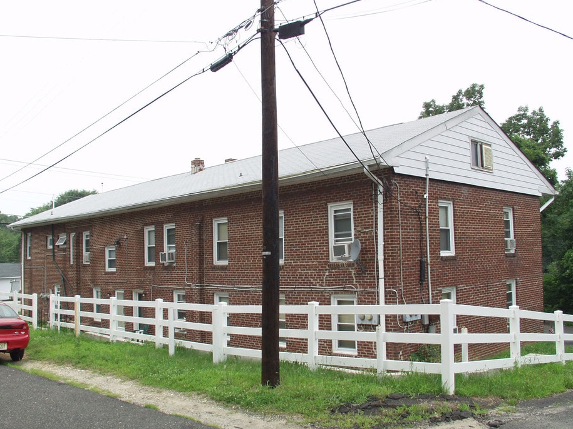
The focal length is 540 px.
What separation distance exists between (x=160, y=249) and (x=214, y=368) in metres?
10.9

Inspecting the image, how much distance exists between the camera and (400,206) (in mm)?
13143

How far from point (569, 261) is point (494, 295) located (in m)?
10.9

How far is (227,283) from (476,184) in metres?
8.15

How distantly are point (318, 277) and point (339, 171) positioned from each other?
303 centimetres

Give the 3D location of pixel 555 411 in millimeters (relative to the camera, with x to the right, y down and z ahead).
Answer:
(3659, 2683, 7354)

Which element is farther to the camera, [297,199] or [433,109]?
[433,109]

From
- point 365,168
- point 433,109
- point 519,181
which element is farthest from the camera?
point 433,109

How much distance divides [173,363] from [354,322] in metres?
5.35

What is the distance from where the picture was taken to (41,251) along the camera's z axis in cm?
2774

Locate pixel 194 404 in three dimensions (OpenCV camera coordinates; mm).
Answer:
(-1331, 2748, 7773)

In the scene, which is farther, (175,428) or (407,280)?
(407,280)

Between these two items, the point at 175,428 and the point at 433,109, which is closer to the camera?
the point at 175,428

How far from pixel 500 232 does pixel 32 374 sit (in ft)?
44.4

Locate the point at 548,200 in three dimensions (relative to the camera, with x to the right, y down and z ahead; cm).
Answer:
(971, -52, 2008)

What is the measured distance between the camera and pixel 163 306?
12004mm

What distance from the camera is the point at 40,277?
2806cm

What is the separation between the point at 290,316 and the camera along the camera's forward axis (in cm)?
1500

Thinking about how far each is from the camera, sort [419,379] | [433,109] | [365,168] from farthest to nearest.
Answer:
[433,109] > [365,168] > [419,379]

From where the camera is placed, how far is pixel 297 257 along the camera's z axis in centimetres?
1484

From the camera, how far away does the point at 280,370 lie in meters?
9.13

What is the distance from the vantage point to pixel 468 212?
15.5m

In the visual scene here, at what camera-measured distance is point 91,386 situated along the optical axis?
9252 millimetres
